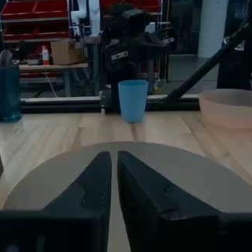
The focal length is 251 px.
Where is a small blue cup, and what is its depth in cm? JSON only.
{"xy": [133, 100], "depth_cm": 65.0}
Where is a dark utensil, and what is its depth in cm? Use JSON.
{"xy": [4, 59], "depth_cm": 72.5}
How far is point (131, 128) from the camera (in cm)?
64.4
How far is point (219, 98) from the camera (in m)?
0.70
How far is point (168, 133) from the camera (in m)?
0.60
